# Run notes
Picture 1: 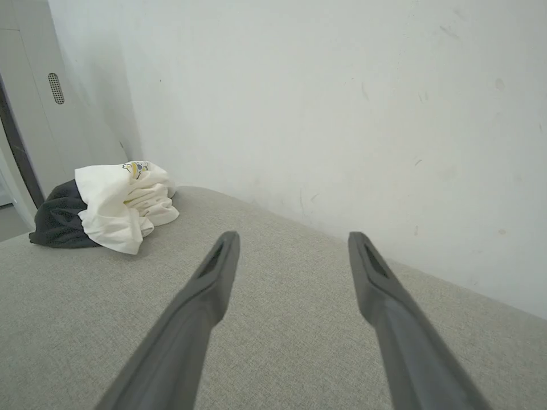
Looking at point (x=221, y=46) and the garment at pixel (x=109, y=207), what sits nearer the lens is the garment at pixel (x=109, y=207).
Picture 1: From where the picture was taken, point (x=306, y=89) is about 0.575 metres away.
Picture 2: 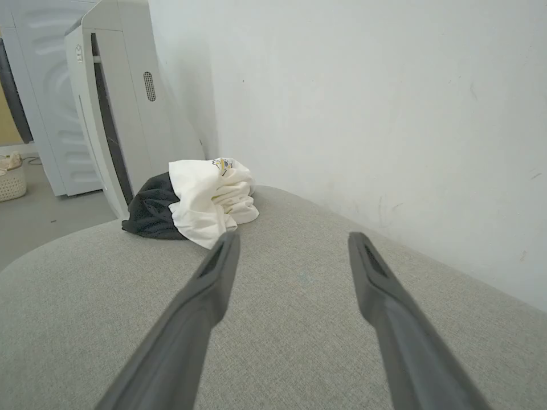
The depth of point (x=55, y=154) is 1.479 metres.
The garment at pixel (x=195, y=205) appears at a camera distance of 0.375 metres.
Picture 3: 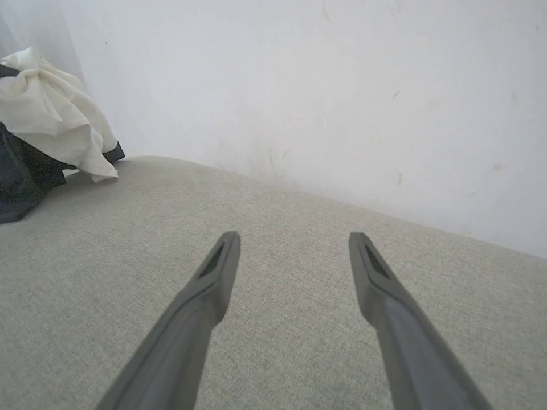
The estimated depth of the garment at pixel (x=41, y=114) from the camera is 0.351 metres.
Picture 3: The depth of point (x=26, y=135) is 0.352 metres.
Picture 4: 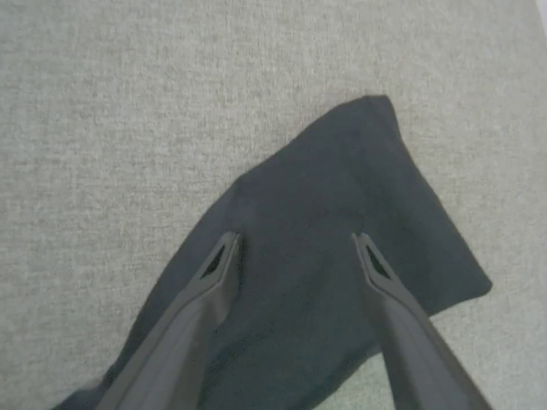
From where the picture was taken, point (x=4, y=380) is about 0.101 metres away.
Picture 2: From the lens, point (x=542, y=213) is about 0.372 metres away.
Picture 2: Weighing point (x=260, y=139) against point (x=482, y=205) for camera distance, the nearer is point (x=482, y=205).
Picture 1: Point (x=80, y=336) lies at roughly 0.274 metres from the camera.
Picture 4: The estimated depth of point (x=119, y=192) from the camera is 0.119 metres.
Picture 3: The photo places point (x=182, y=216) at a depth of 0.331 metres.
